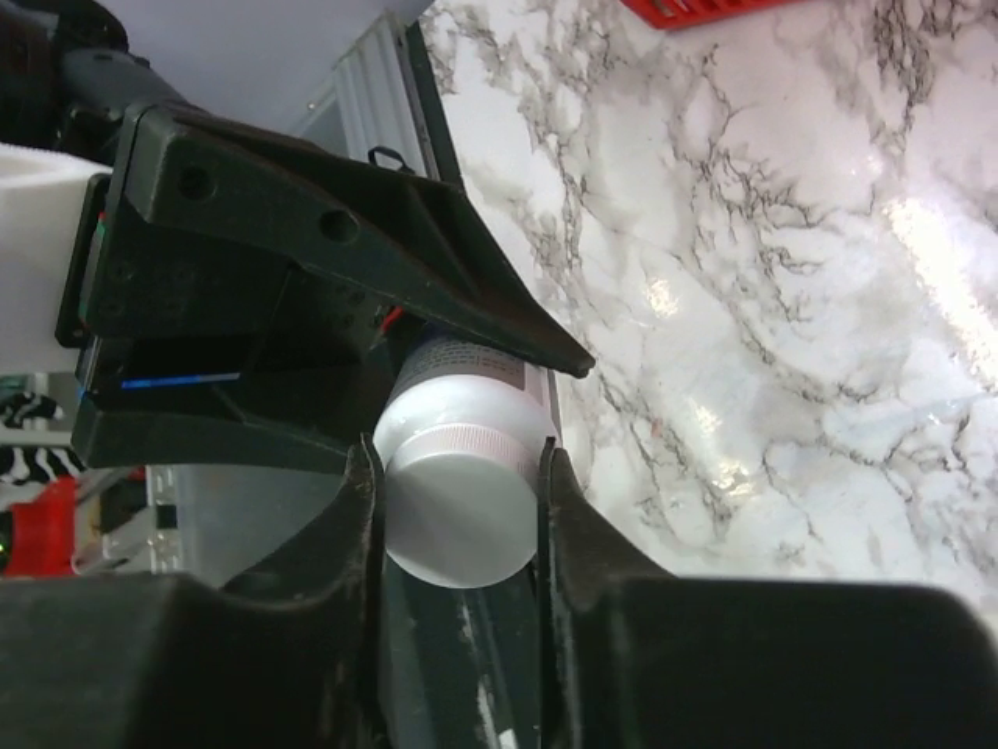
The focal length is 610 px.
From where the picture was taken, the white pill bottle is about 14.3 cm away.
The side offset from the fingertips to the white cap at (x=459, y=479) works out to 0.4 cm to the left.
